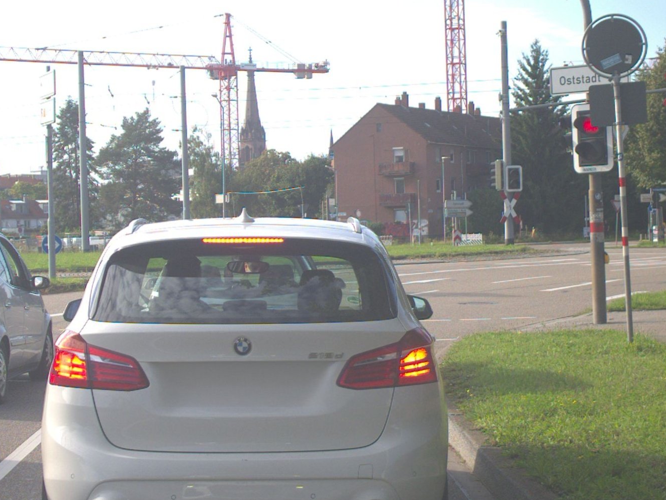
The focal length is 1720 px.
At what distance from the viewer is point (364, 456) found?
23.0 feet

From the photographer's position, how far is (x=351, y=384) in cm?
700

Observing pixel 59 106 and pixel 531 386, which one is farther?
pixel 59 106

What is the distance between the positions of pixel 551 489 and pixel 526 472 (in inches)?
31.5

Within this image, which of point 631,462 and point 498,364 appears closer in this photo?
point 631,462

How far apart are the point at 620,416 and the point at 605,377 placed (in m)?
2.85

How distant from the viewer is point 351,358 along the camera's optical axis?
7028 mm

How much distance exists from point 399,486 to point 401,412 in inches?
11.9

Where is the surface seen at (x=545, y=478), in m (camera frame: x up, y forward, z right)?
(-1.23, 9.40, 1.15)

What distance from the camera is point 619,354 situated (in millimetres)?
17806

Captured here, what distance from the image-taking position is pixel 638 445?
10248 mm

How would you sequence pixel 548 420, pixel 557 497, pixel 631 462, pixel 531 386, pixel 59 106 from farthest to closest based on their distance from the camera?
pixel 59 106 → pixel 531 386 → pixel 548 420 → pixel 631 462 → pixel 557 497

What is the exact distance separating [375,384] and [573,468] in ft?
9.38

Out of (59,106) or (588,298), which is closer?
(588,298)

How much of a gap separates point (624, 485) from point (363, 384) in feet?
8.27

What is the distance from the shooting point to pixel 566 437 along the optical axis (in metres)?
10.8

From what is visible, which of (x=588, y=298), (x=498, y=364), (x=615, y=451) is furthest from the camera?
(x=588, y=298)

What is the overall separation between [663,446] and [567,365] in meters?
5.71

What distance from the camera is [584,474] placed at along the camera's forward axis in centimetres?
933

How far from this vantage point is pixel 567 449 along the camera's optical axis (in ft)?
34.5

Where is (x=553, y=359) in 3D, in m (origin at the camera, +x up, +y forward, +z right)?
(-1.06, 16.96, 2.16)

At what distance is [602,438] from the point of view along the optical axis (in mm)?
10755

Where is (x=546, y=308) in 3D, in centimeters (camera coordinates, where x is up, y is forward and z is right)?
(-101, 3005, 370)
